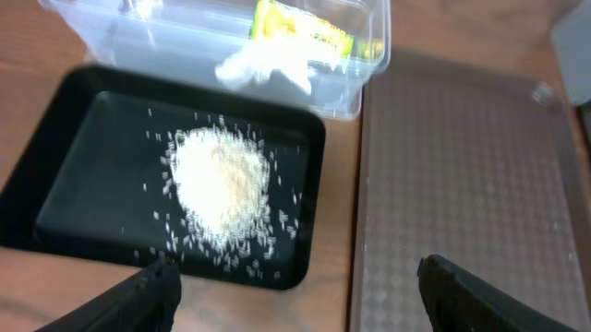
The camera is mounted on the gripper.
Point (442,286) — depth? 82 millimeters.
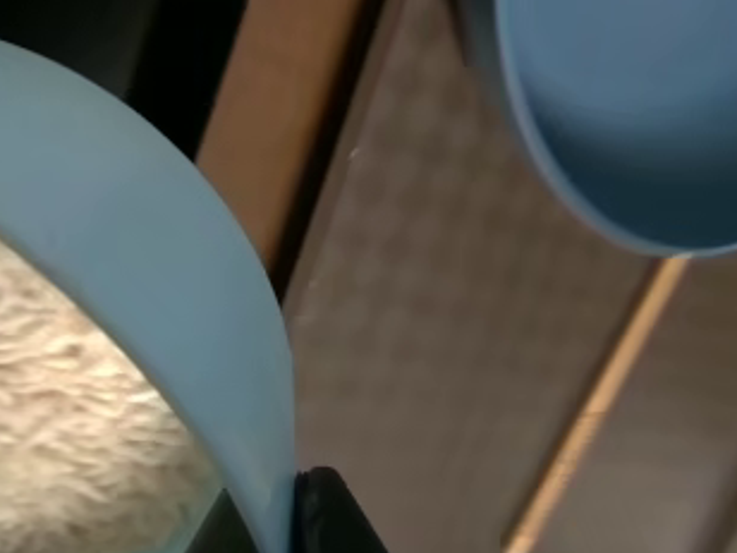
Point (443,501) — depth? 328 millimeters.
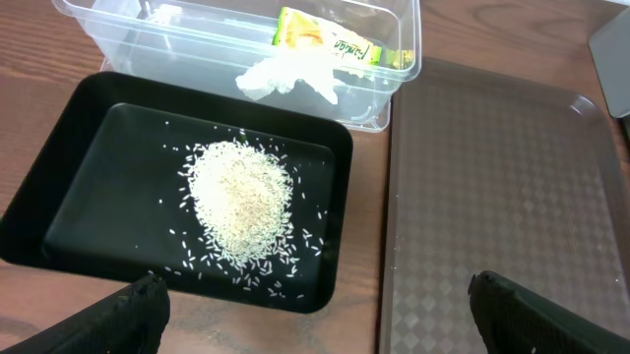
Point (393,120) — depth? 385 millimeters.
